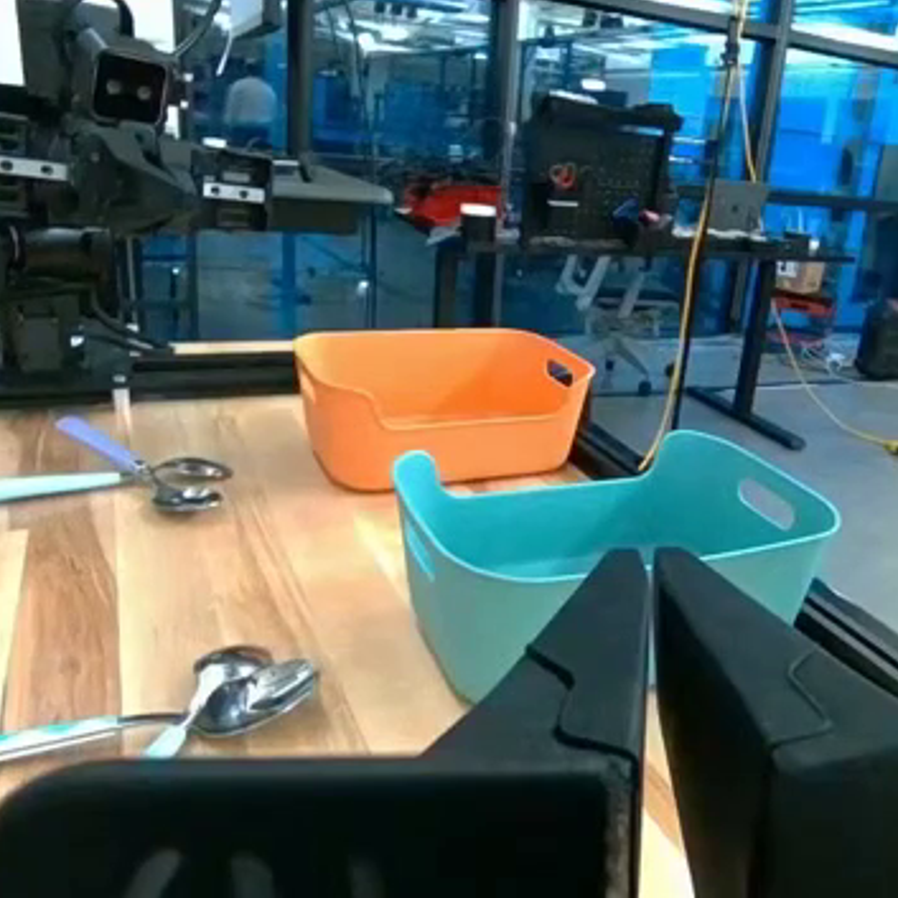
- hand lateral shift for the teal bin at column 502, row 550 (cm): 5.0 left
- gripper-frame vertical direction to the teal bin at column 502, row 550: down
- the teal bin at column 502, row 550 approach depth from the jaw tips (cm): 31.4
